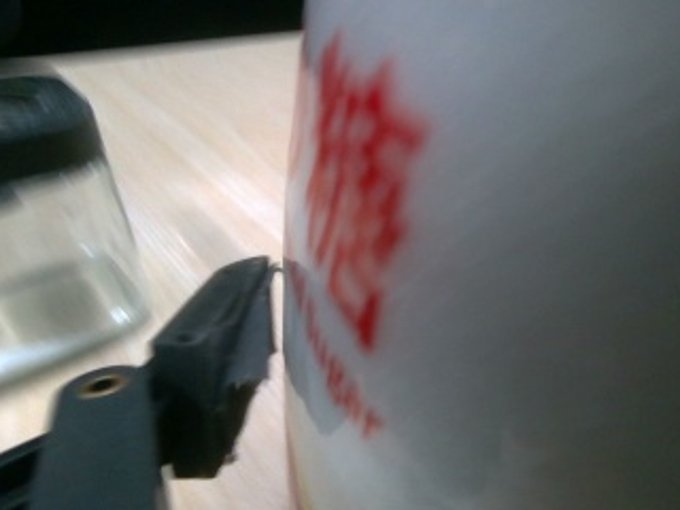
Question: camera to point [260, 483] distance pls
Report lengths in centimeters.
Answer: 13.3 centimeters

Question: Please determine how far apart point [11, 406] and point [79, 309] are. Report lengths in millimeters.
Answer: 43 millimeters

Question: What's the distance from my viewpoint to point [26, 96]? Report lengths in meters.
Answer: 0.146 meters

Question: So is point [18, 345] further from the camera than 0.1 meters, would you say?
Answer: Yes

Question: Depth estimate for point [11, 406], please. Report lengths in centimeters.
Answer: 15.5 centimeters

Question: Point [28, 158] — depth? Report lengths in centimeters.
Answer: 12.7 centimeters

